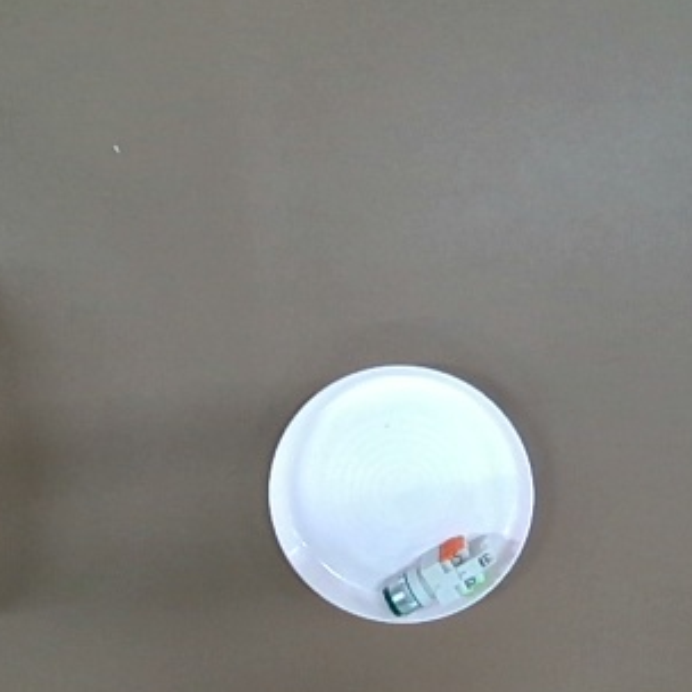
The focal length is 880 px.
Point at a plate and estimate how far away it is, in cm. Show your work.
Pixel: (399, 460)
Edges: (269, 493), (533, 493)
Apparent size = 533 - 269 = 264 px
True size: about 18.5 cm
Distance from the camera = focal length * true size / apparent size = 880 * 18.5 / 264 = 61.7 cm
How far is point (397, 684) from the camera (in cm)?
65.7
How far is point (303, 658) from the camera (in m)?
0.657
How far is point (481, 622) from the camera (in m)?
0.647
